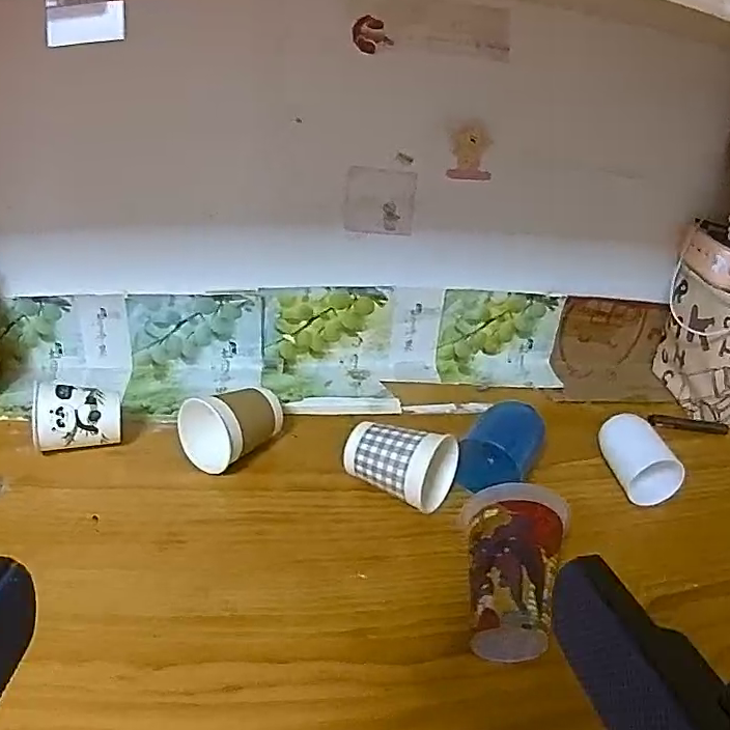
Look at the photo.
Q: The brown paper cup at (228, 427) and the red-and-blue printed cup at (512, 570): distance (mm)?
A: About 270 millimetres apart.
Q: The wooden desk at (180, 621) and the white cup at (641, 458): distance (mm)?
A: About 430 millimetres apart.
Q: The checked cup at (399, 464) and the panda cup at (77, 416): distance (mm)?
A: About 298 millimetres apart.
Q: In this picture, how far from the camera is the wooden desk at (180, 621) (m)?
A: It's about 0.440 metres away.
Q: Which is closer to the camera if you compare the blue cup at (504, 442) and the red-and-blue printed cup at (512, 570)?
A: The red-and-blue printed cup is closer to the camera.
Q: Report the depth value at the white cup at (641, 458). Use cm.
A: Roughly 52.7 centimetres from the viewpoint.
